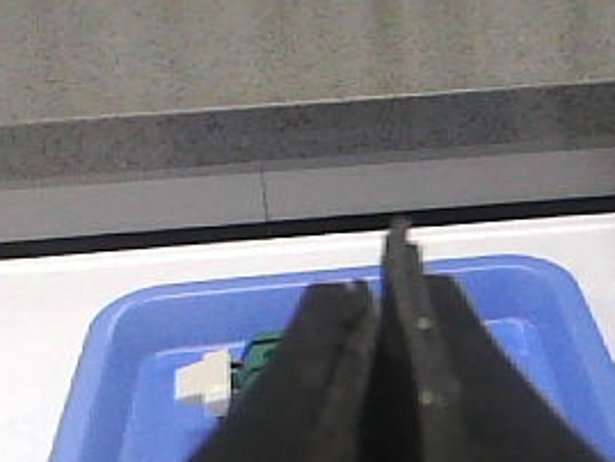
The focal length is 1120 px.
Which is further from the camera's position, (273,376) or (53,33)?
(53,33)

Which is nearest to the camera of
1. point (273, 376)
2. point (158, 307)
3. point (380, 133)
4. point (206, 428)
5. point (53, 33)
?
point (273, 376)

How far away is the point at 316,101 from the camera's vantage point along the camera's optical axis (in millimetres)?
702

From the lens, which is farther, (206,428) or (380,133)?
(380,133)

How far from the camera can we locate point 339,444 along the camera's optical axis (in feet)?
0.292

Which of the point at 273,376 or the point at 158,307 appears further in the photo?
the point at 158,307

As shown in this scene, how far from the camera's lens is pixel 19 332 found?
0.674 meters

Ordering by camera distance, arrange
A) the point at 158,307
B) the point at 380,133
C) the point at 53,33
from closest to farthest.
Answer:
the point at 158,307 < the point at 380,133 < the point at 53,33

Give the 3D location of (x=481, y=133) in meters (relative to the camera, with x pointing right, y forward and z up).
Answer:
(0.112, 0.714, 0.062)

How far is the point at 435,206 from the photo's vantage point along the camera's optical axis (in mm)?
746

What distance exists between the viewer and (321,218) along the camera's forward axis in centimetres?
75.1

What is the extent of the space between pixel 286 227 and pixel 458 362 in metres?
0.656

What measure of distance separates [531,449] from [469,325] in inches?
0.91

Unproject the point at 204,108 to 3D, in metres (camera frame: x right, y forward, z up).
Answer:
(-0.065, 0.706, 0.077)

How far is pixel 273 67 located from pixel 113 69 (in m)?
0.113

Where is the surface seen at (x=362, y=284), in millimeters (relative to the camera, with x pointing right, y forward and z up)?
(6, 122, -6)

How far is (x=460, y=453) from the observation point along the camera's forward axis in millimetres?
83

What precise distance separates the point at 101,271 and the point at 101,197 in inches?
1.90

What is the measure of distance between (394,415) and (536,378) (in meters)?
0.488

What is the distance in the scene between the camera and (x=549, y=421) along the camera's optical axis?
8.9cm

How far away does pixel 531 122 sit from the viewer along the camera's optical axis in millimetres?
708

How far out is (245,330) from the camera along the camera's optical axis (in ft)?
2.090

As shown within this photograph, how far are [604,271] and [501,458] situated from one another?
0.614 meters
